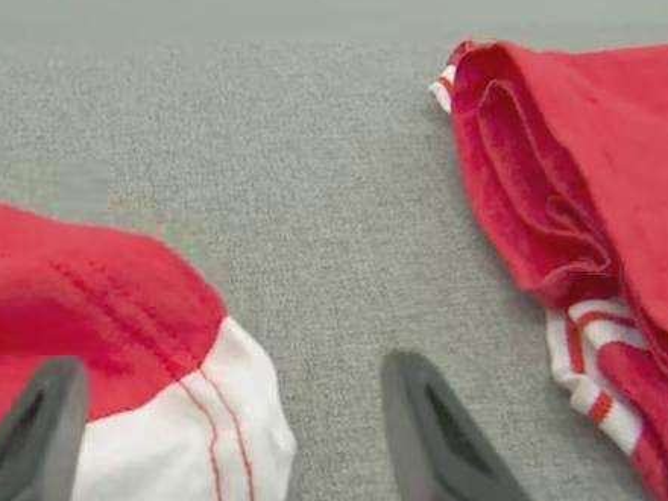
Input: Give me the direct distance from the surface at x=181, y=497 to the surface at x=667, y=73.
Output: 0.204 meters
Input: Tell me the distance between the camera and the surface at x=47, y=316.
Output: 0.134 meters
Input: Looking at this photo, what's the depth of the surface at x=667, y=73?
Output: 0.253 meters
Input: Note to self: check how much farther the surface at x=305, y=198 is from the camera than the surface at x=181, y=497.
Output: 0.114 meters
Input: Is the surface at x=316, y=208 out past 0.5 meters from the camera? Answer yes or no.
Output: No
